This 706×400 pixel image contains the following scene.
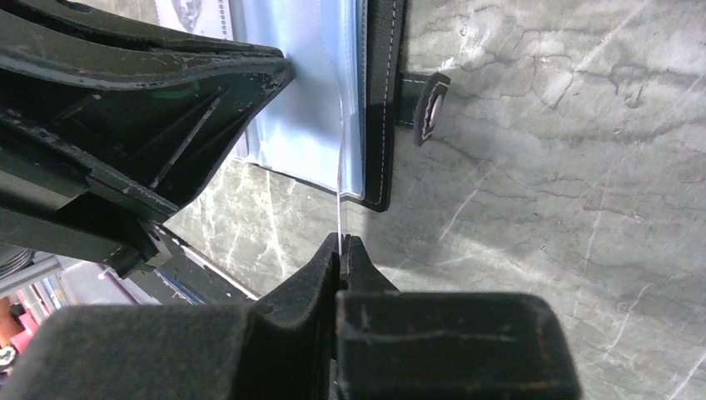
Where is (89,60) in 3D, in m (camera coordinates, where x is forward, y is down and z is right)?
(0.093, -0.036, -0.070)

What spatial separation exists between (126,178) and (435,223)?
119mm

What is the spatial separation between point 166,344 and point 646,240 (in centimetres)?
13.9

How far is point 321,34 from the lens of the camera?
0.147 meters

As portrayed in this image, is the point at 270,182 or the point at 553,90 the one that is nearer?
the point at 553,90

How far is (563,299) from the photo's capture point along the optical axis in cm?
14.0

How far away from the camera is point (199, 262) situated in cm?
31.9

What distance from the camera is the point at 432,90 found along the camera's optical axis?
134 millimetres

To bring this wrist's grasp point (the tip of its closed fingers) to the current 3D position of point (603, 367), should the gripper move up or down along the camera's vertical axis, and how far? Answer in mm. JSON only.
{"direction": "down", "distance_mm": 48}

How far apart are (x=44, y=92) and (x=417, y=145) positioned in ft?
0.393

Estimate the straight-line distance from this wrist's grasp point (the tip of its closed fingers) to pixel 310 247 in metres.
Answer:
0.076

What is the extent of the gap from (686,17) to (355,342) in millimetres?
119

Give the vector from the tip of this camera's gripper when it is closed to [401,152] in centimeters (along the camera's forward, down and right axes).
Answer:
(0.7, -3.9, 2.4)

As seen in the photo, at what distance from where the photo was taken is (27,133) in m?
0.084

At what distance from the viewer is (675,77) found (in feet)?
0.320

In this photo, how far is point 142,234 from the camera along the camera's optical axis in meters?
0.132

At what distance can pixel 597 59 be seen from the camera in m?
0.106

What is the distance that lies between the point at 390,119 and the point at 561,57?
0.209ft

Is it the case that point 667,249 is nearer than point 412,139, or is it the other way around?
point 667,249

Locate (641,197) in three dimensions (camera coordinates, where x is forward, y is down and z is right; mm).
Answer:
(112, 0, 89)

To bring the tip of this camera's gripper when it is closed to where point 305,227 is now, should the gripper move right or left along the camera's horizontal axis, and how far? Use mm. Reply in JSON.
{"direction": "left", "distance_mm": 26}

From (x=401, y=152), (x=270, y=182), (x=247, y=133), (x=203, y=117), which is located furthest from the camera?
(x=270, y=182)

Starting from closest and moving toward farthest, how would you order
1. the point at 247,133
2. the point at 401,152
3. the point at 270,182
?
the point at 401,152
the point at 247,133
the point at 270,182

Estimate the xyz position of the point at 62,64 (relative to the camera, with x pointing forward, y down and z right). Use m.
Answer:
(0.084, -0.031, -0.070)

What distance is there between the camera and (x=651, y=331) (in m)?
0.126

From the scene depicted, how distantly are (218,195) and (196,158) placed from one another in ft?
0.372

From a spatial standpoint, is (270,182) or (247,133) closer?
(247,133)
